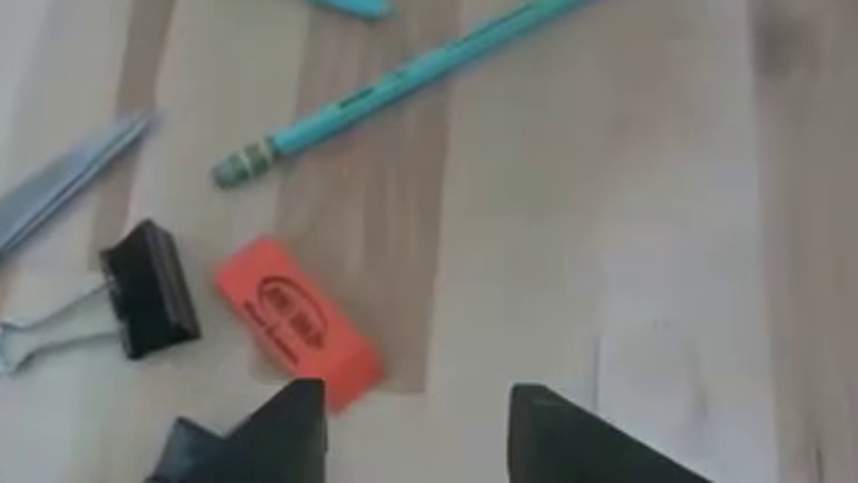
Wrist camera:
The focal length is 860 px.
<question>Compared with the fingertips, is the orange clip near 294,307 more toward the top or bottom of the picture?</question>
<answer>Top</answer>
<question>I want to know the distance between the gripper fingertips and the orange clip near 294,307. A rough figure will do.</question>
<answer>About 5 inches</answer>
